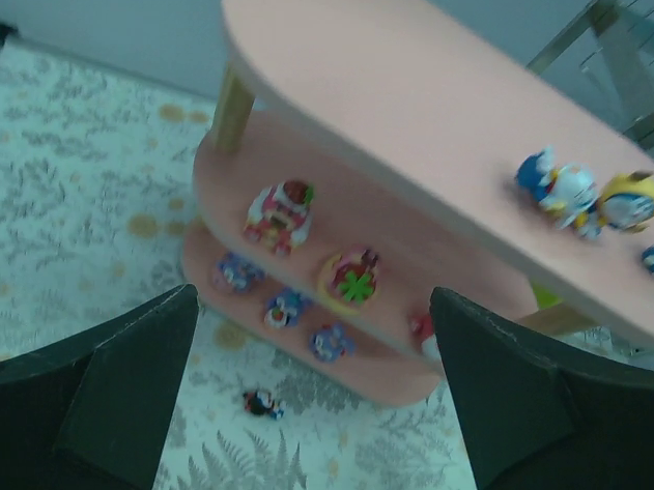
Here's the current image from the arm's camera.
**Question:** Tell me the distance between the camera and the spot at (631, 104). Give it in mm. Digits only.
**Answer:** 398

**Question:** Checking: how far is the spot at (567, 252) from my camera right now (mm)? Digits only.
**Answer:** 236

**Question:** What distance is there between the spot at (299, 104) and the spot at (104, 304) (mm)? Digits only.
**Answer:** 380

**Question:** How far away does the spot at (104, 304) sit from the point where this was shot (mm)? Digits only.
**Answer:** 462

